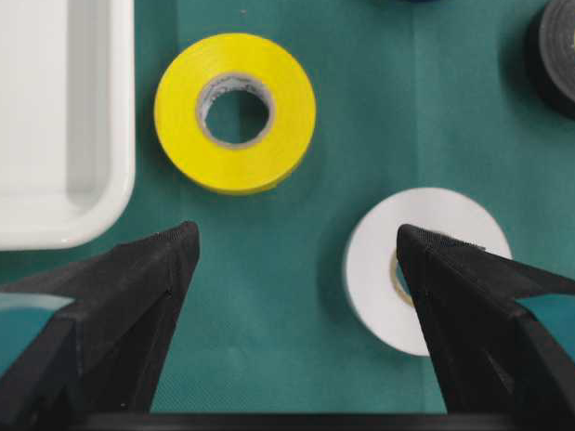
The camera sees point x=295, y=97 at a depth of 10.7 inches.
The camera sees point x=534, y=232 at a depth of 11.3 inches.
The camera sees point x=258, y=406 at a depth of 10.7 inches.
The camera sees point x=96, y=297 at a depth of 4.1 inches.
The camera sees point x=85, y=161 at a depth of 11.2 inches.
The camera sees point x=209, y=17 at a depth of 11.5 inches.
